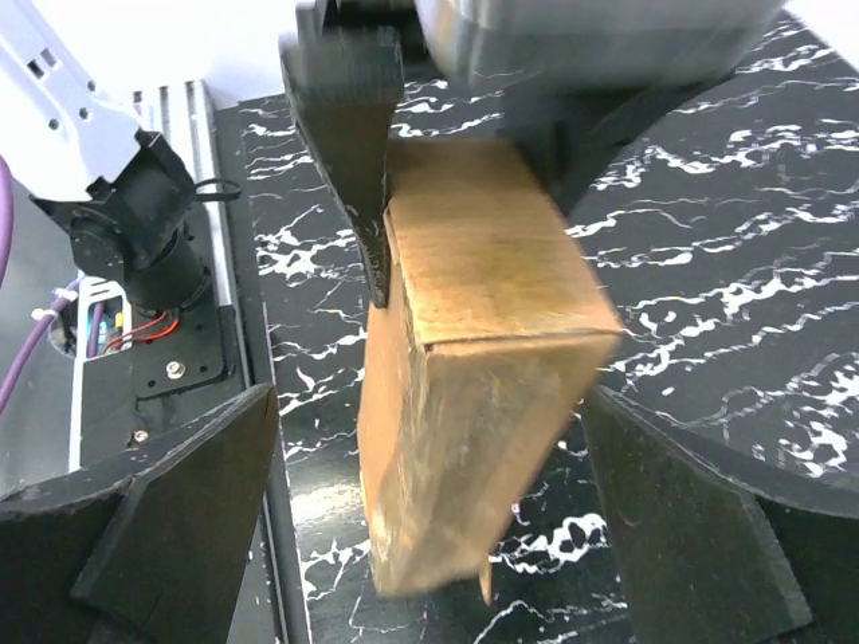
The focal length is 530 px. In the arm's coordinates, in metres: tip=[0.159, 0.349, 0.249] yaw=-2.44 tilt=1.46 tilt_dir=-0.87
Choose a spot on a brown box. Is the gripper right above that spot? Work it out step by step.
Brown box: pixel (493, 336)
Where the gripper would land: (428, 396)
Gap right in the image ≈ 0.016 m
Gap up in the image ≈ -0.004 m
Image right, in the arm's axes = (cos(yaw), sin(yaw)) = (cos(-2.44), sin(-2.44)) = (-0.764, -0.645)
Image up, in the arm's axes = (-sin(yaw), cos(yaw)) = (0.645, -0.764)
Move = gap right × image right + gap up × image up = 0.016 × (-0.764, -0.645) + (-0.004) × (0.645, -0.764) = (-0.015, -0.007) m
Target = tip + move = (0.159, 0.349) + (-0.015, -0.007) = (0.144, 0.342) m
Distance to move = √((-0.015)² + (-0.007)²) = 0.017 m
Lined up (within 0.02 m)? 0.017 < 0.02, so yes
